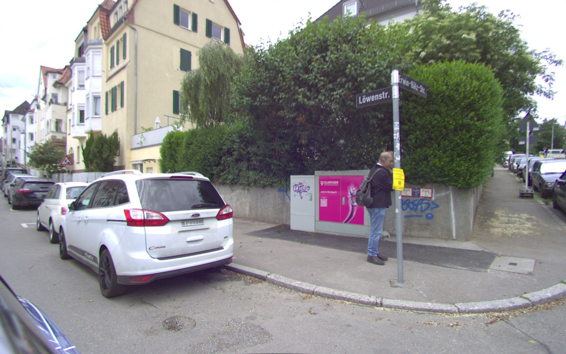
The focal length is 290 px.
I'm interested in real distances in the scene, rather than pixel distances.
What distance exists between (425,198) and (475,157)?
47.5 inches

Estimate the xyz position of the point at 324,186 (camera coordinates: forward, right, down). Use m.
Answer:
(7.15, 1.12, 0.24)

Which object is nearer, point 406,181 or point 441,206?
point 406,181

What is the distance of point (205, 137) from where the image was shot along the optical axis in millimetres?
11056

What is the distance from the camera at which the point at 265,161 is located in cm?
927

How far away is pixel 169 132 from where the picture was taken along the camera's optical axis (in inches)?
622

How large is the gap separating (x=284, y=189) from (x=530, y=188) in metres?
10.8

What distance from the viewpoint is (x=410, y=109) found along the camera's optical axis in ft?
20.6

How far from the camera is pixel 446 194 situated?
6.10 metres

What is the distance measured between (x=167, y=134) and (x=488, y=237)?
1472 cm

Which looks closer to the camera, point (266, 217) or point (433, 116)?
point (433, 116)

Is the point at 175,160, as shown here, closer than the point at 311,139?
No

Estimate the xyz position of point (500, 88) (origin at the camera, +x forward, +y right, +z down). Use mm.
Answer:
(5804, 4385, -1666)

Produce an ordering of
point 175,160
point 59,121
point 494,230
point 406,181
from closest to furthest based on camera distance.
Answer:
1. point 406,181
2. point 494,230
3. point 175,160
4. point 59,121

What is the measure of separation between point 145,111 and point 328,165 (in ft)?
57.1

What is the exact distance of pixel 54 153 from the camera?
31200 mm

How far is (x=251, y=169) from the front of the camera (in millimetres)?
9660

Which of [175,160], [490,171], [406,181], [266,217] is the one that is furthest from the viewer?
[175,160]

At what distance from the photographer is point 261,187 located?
9.20 m

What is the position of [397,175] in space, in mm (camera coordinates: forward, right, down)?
(4026, 1622, -2)

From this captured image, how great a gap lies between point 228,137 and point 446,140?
658cm

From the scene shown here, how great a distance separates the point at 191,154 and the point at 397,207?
364 inches

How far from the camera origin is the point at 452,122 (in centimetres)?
587
